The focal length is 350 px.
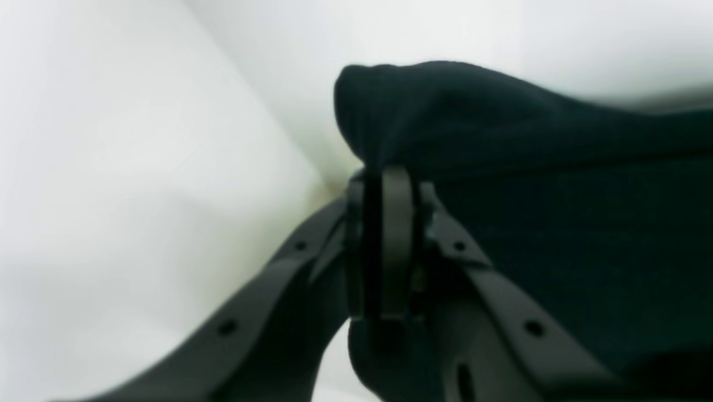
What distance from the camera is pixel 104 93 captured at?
0.411m

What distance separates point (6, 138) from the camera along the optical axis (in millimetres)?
347

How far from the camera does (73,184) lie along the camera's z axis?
38.5 centimetres

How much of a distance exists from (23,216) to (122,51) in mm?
206

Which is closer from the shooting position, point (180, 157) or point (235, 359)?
point (235, 359)

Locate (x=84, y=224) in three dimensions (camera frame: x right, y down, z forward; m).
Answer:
(-0.287, 0.025, 0.394)

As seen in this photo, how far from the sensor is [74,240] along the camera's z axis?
1.271 ft

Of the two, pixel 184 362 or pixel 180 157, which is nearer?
pixel 184 362

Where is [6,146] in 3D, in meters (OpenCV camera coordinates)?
(-0.319, -0.050, 0.346)

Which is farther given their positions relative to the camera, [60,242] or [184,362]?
[60,242]

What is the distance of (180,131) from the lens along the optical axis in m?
0.483

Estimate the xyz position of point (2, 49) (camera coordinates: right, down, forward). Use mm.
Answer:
(-321, -138, 345)

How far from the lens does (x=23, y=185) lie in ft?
1.162

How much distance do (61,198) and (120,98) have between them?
125 millimetres

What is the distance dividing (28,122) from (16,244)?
11.6 centimetres

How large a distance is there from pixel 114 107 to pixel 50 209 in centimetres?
12.7

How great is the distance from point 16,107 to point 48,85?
0.114 feet

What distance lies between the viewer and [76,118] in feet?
1.274

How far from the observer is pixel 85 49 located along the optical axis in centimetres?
39.9

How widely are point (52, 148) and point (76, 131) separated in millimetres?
29

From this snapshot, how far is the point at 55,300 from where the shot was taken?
1.233 feet
